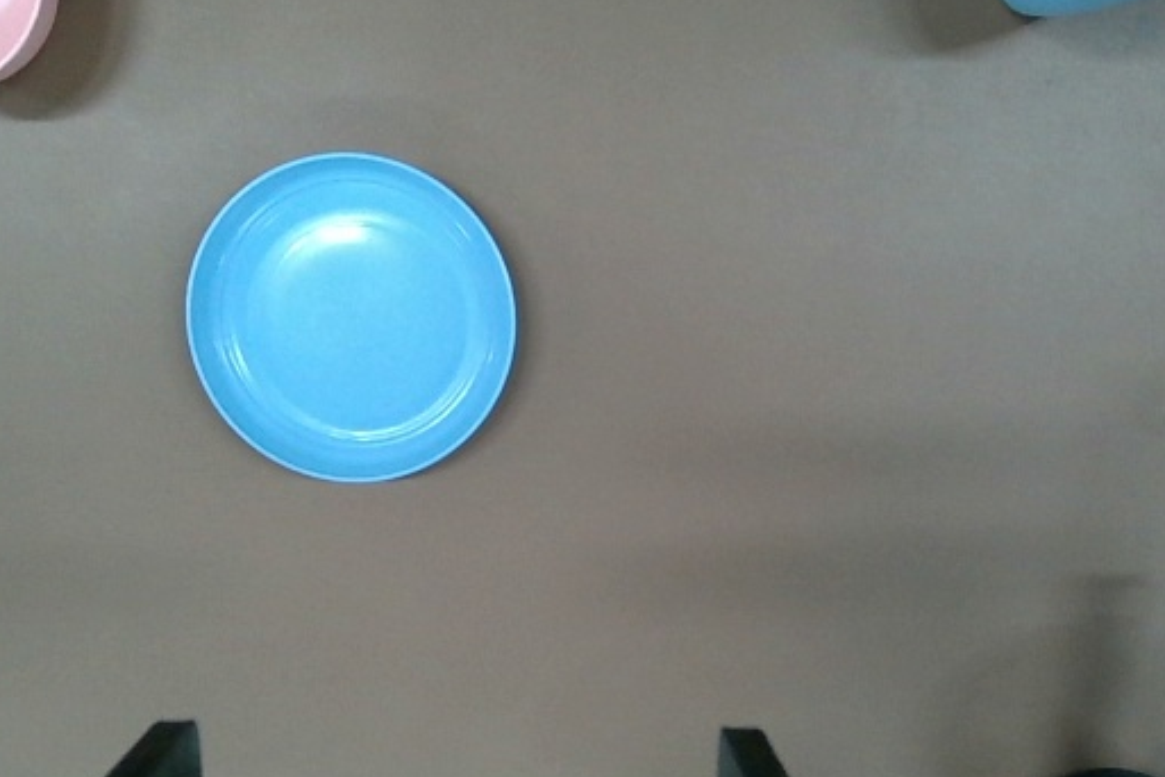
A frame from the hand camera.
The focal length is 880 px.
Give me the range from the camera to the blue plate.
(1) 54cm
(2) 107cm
(1)
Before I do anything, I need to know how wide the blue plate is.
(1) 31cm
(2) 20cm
(2)
